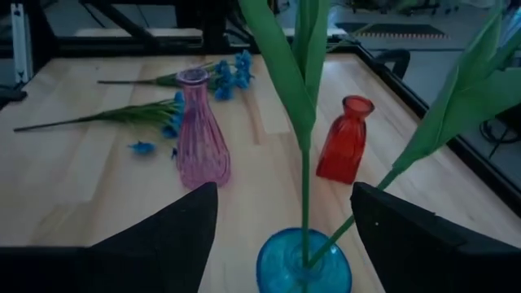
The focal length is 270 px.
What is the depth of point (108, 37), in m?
0.627
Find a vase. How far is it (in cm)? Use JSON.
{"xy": [282, 276], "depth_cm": 18.3}
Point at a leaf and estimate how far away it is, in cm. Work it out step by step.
Position in the image: (269, 35)
Opposite edges: (270, 76), (296, 65)
Apparent span = sqrt((296 - 270)^2 + (76 - 65)^2) = 28 px
Real span ≈ 1.4 cm
Distance = focal length * real span / apparent span = 270 * 1.4 / 28 = 13.5 cm
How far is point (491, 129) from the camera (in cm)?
185.1
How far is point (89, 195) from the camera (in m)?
0.316
